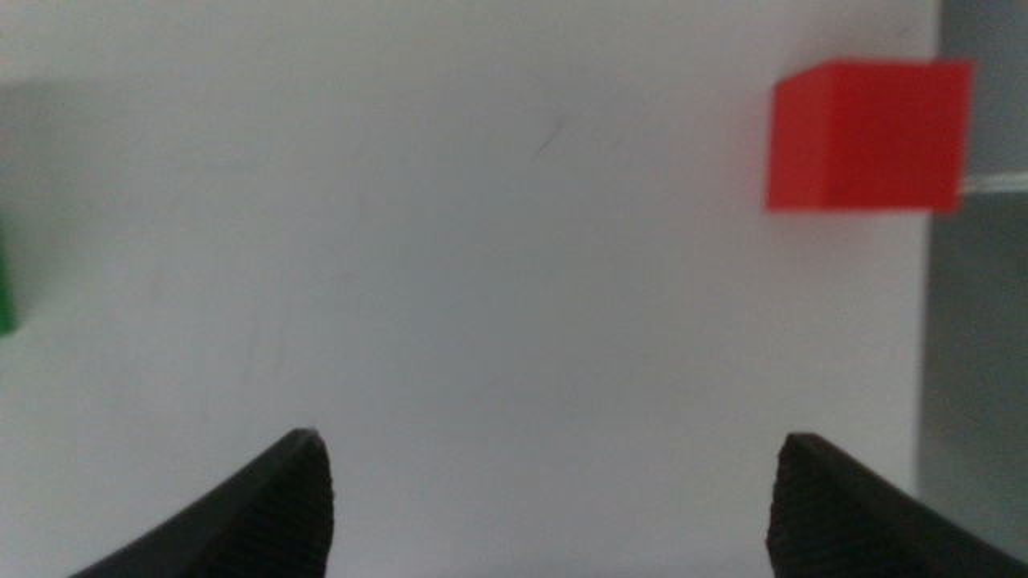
1. What width must the gripper clear to close on the red cube at [868, 135]? [centimetres]
Close to 7.2 cm.
2. Could you estimate how far the red cube at [868, 135] is from the camera? [centimetres]
Depth: 25.2 cm.
